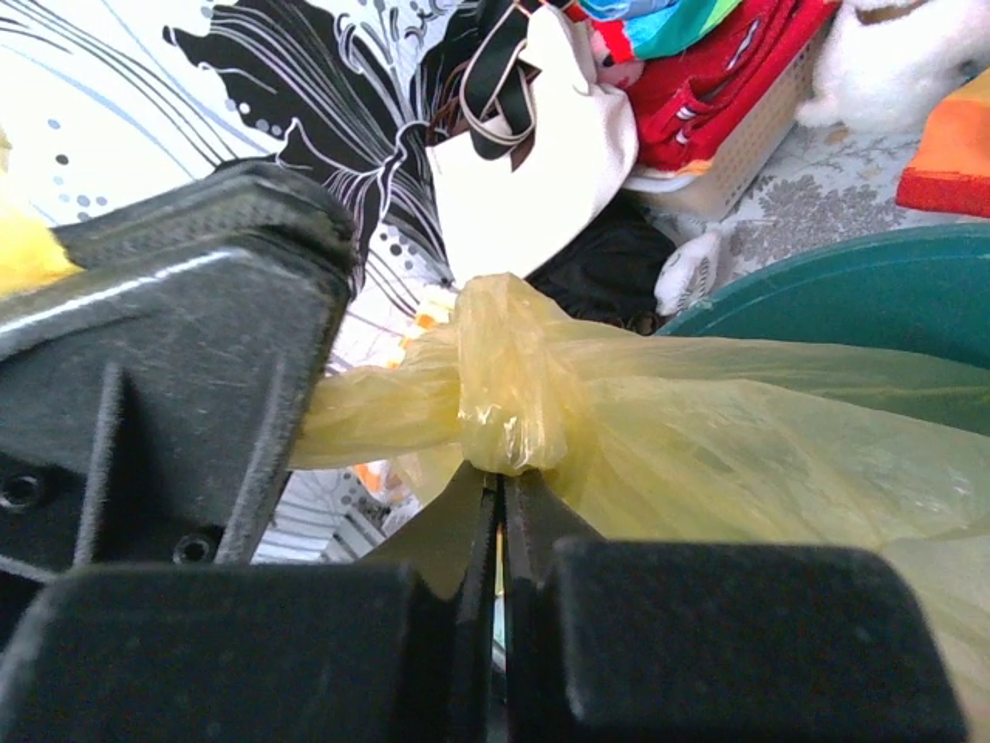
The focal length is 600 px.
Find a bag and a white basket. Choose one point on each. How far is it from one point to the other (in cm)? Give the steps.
Bag: pixel (506, 217), depth ≈ 69.2 cm
White basket: pixel (706, 197), depth ≈ 57.6 cm
Difference across the image ≈ 19.0 cm
Depth difference = 69.2 - 57.6 = 11.6 cm
Total distance = √(difference across the image² + depth difference²) = √(19.0² + 11.6²) = 22.3 cm
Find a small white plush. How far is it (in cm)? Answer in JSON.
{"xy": [894, 54], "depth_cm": 48.8}
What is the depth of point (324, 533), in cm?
81.9
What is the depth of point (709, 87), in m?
0.535
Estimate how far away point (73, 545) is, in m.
0.101
